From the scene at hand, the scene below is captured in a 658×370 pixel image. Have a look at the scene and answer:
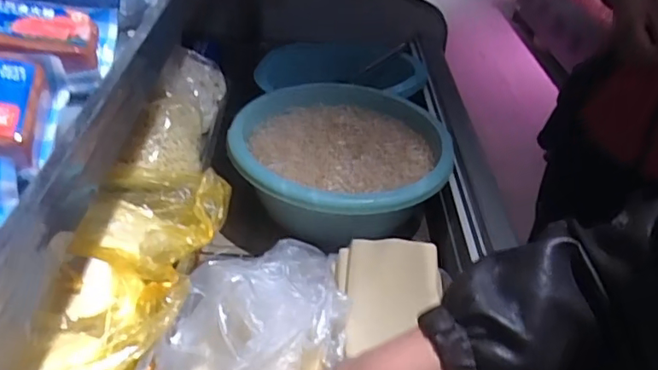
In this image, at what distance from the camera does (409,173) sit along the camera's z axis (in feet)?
3.091

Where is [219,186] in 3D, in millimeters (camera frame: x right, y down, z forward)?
(-149, 2, 773)

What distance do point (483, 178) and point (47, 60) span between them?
6.232ft

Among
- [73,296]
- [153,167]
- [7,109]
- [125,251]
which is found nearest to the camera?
[7,109]

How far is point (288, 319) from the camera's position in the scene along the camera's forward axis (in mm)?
647

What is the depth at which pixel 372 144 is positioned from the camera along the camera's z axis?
100.6cm

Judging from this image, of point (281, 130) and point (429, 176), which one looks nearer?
point (429, 176)

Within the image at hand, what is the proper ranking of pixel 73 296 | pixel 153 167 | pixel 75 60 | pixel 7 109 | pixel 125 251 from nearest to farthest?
1. pixel 7 109
2. pixel 75 60
3. pixel 73 296
4. pixel 125 251
5. pixel 153 167

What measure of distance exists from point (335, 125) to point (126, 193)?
0.418 meters

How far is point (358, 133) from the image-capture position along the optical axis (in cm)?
103.4

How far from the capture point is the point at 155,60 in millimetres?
1005

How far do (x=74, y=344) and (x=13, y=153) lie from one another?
362 millimetres

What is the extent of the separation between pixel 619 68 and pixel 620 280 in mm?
677

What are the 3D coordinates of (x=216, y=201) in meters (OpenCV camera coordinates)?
(-0.153, 0.023, 0.767)

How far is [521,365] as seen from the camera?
0.377 meters

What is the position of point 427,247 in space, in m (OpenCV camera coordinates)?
(0.145, 0.092, 0.810)

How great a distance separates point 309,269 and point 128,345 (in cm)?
27.4

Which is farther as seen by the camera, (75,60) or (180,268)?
(180,268)

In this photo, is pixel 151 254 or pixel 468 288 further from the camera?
pixel 151 254

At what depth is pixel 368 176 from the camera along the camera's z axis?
93.1 cm

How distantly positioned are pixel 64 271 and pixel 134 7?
0.299 meters

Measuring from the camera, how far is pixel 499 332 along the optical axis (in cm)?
38.1

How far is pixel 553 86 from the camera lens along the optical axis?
2.601m
